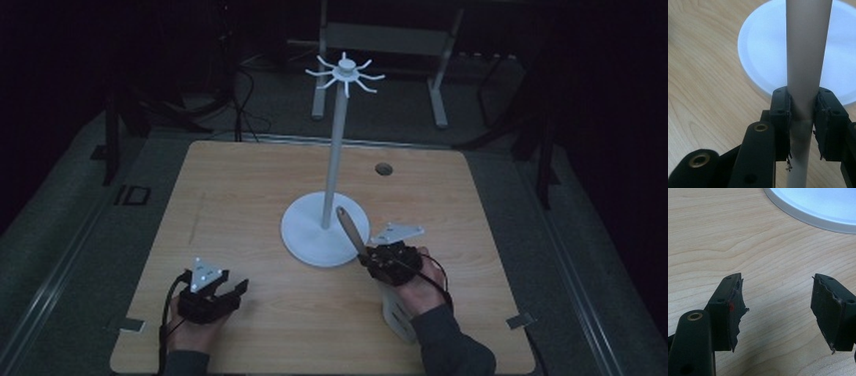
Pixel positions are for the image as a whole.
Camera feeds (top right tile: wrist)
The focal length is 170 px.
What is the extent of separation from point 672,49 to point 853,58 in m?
0.255

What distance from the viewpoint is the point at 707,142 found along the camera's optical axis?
0.634ft

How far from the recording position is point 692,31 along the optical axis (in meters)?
0.276

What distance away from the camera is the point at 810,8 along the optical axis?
0.202 ft

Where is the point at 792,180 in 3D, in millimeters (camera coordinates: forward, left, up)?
(129, -24, -67)

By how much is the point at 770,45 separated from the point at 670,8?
7.53 inches

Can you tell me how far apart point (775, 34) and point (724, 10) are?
109 mm

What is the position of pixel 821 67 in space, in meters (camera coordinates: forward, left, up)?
(0.078, -0.028, 0.013)

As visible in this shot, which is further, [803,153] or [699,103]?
[699,103]

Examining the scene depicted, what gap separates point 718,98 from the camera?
0.217 meters

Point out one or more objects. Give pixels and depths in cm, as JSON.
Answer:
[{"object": "handle", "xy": [808, 47], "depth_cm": 7.0}]

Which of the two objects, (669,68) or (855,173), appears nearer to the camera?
(855,173)

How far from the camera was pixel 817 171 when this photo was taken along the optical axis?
0.553ft

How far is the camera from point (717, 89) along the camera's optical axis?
0.223m

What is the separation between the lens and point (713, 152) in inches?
2.49

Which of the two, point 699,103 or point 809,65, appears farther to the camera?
point 699,103

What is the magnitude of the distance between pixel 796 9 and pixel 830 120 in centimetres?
4.8

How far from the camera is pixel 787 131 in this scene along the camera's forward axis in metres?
0.077
